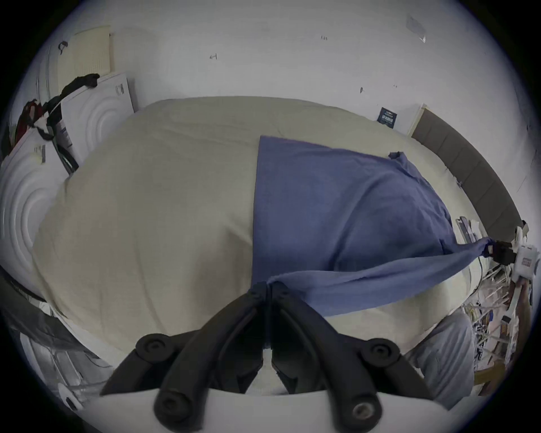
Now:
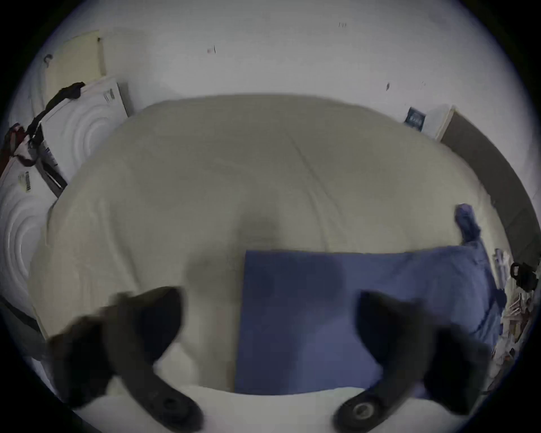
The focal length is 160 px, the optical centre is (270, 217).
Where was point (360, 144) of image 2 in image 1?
[326, 132]
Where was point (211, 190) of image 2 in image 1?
[231, 150]
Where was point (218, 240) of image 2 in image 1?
[239, 169]
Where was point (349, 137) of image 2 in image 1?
[319, 127]
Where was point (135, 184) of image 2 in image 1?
[171, 148]
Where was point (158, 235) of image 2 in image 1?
[199, 169]
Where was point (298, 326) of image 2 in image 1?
[285, 203]
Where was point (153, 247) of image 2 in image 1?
[196, 174]
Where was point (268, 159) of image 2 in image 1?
[263, 137]
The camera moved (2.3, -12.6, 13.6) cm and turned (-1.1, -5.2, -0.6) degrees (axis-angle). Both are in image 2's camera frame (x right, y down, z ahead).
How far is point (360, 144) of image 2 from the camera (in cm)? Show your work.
Same point in image 1: (326, 132)
Lens distortion: too large to triangulate
Depth by eye ≈ 32.0 cm
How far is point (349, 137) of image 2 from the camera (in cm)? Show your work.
Same point in image 1: (319, 127)
Lens distortion: too large to triangulate
Depth by eye ≈ 33.6 cm
